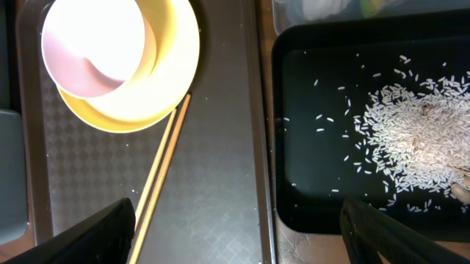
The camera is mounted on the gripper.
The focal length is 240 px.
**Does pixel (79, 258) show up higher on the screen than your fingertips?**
nope

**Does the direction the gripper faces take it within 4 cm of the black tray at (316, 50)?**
nope

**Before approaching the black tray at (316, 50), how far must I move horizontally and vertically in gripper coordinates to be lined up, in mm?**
right 84, up 46

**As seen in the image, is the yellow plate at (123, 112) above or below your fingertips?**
above

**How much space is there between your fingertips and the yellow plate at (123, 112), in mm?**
238

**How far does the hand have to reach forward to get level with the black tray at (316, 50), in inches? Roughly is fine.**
7

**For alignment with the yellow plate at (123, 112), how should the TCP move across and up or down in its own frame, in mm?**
left 133, down 27

